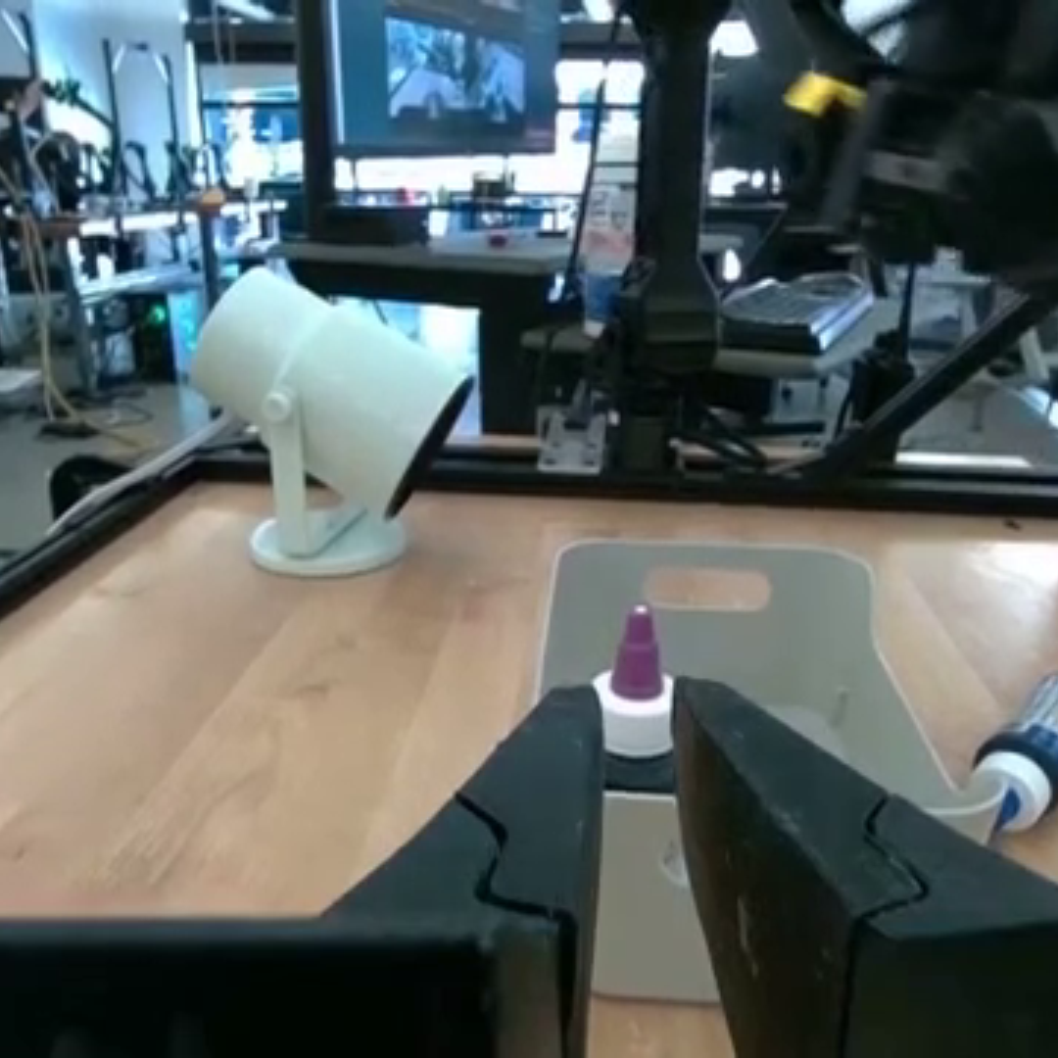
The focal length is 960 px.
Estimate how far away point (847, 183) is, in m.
0.346
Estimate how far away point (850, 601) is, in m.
0.416
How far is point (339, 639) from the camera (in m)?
0.533
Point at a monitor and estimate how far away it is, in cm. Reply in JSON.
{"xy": [445, 63], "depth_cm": 134.5}
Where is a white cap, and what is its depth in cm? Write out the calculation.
Pixel: (1033, 789)
Edge pixels: (1003, 752), (1033, 825)
Apparent span = √((1033 − 1003)² + (825 − 752)²) = 79 px
True span ≈ 3.0 cm
Depth = focal length × true span / apparent span = 960 × 3.0 / 79 = 36.5 cm
